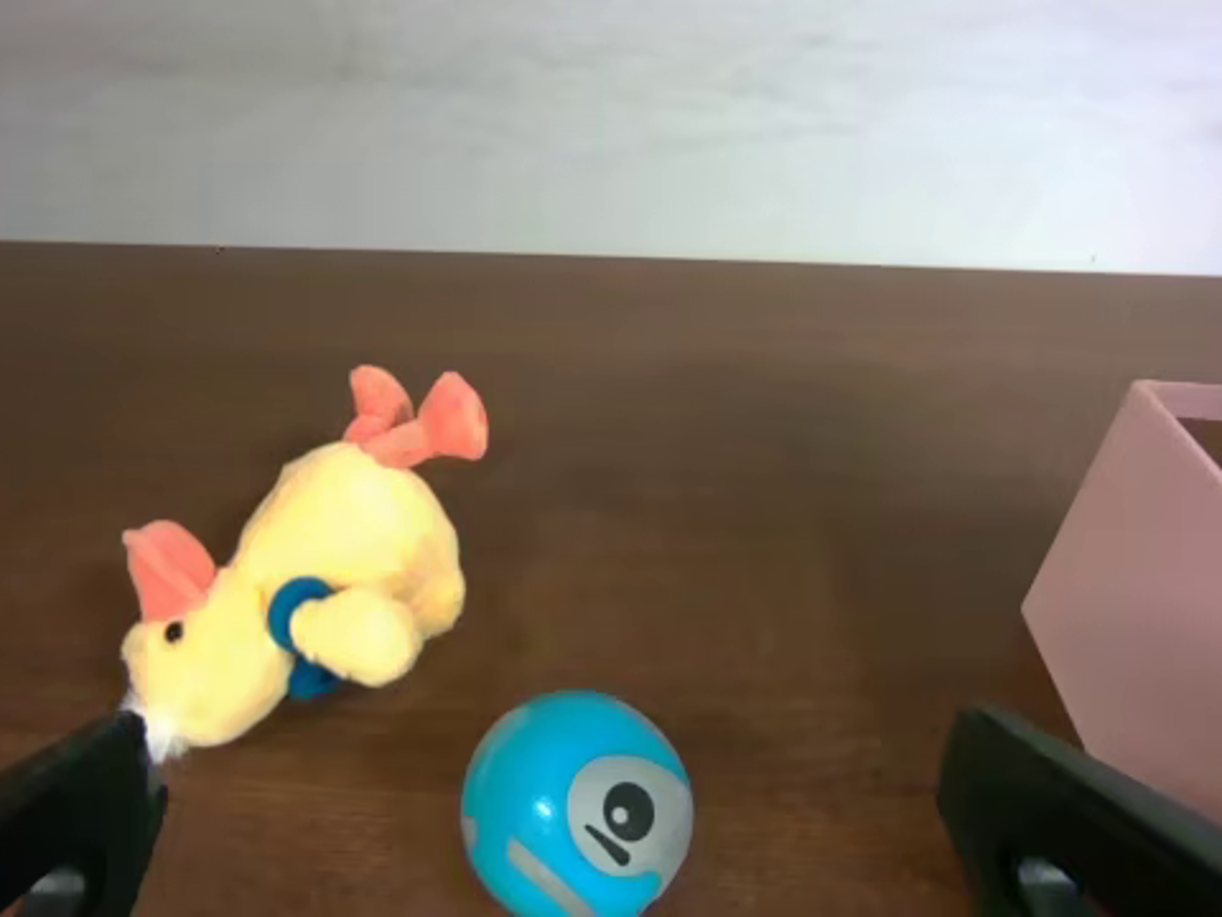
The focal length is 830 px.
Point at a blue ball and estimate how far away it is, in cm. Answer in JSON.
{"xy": [574, 813], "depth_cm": 18.6}
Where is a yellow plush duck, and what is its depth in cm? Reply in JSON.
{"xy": [337, 589], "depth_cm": 26.1}
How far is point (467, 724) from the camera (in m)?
0.270
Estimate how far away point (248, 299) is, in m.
0.531
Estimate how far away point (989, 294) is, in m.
0.556
